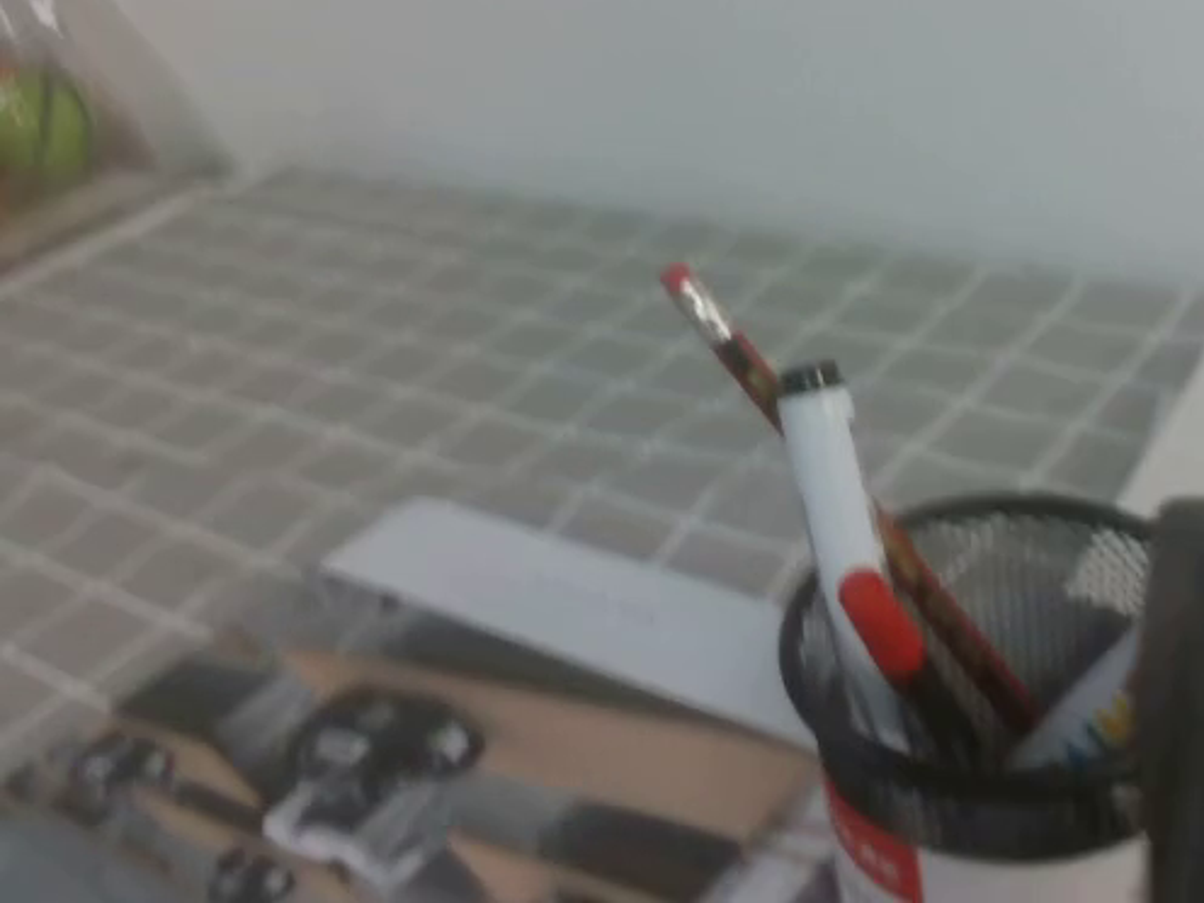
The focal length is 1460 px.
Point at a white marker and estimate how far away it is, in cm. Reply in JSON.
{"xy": [816, 404], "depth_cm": 30.2}
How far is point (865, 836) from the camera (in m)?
0.29
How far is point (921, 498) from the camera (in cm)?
51.2
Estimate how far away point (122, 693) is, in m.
0.48
